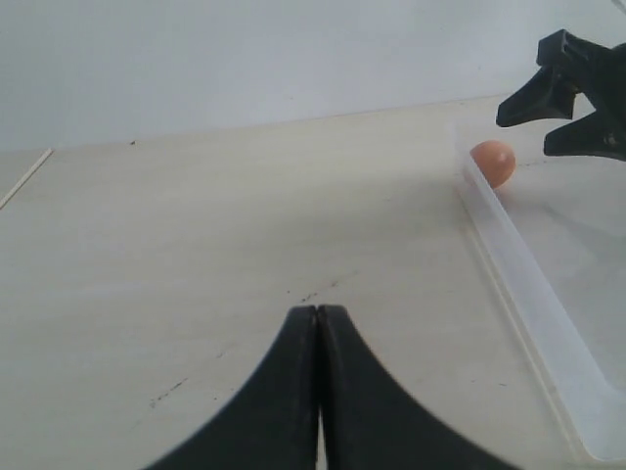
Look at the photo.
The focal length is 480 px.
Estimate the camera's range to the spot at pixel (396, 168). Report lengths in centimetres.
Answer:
It's 53.2 centimetres away.
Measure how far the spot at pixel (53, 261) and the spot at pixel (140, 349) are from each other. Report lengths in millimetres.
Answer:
Somewhere around 167 millimetres.
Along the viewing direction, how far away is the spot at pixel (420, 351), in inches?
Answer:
That's 12.6 inches.
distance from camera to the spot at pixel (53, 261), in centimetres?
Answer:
Roughly 45.5 centimetres.
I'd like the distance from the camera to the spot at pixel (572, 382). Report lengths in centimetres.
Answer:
Roughly 27.0 centimetres from the viewpoint.
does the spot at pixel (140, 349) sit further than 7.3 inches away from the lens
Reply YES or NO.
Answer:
YES.
